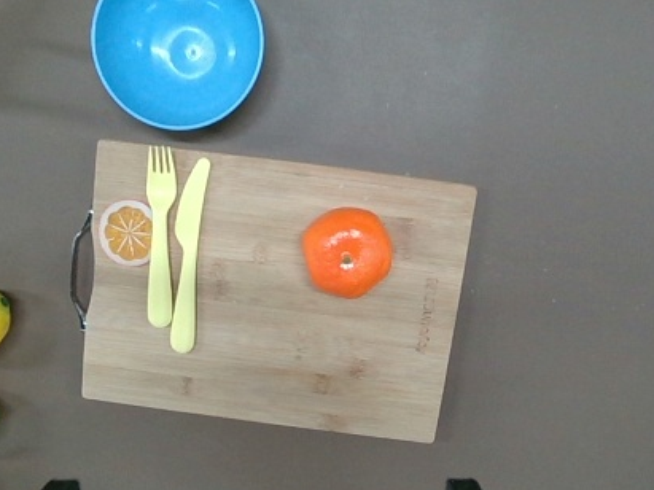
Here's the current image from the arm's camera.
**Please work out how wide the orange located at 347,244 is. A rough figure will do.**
Roughly 3 in.

